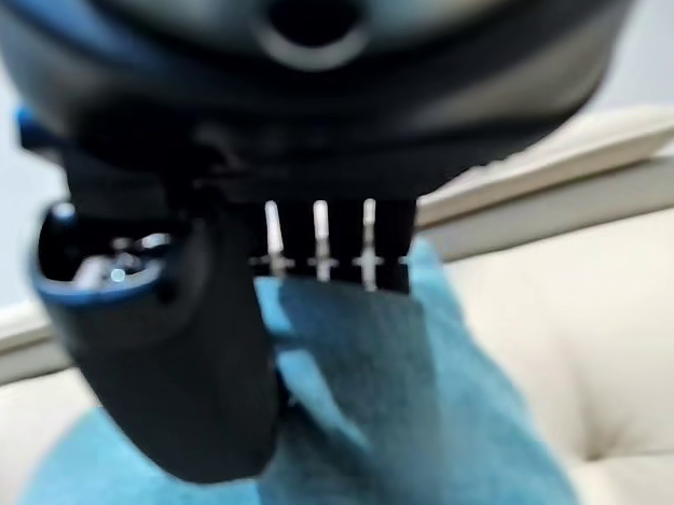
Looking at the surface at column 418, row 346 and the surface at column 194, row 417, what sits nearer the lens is the surface at column 194, row 417.
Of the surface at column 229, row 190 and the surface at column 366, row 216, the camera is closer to the surface at column 229, row 190.
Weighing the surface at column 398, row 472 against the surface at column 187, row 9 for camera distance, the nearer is the surface at column 187, row 9.
